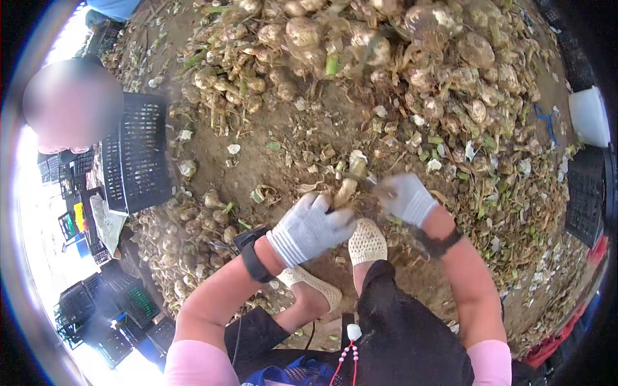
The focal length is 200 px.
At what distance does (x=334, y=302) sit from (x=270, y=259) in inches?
12.97

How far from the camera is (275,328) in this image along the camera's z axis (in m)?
0.408

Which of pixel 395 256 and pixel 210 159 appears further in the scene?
pixel 210 159

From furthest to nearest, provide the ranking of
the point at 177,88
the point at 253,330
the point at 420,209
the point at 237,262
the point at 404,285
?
the point at 177,88 > the point at 404,285 > the point at 253,330 > the point at 420,209 > the point at 237,262

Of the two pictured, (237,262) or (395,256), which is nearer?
(237,262)

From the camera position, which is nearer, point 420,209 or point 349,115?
point 420,209

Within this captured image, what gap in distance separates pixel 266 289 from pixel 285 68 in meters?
0.704

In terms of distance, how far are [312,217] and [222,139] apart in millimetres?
422

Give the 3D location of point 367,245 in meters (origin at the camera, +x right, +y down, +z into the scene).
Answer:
(0.117, 0.123, 0.439)

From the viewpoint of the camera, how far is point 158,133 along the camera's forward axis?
0.547m

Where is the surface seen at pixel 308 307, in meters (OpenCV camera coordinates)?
(-0.022, 0.307, 0.464)

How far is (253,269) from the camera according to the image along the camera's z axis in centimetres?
25.9

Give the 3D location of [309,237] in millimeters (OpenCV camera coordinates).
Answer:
(-11, 64, 273)

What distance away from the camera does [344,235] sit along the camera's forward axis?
0.279m

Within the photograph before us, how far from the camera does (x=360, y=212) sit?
1.541 ft

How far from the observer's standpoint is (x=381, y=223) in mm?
448

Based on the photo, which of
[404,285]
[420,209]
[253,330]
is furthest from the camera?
[404,285]

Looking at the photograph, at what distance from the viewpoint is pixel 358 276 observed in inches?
17.49

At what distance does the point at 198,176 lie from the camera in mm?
588

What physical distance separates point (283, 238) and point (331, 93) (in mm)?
343

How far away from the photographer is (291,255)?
0.912ft

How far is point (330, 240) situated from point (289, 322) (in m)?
0.315

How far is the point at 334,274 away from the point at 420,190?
34.3cm
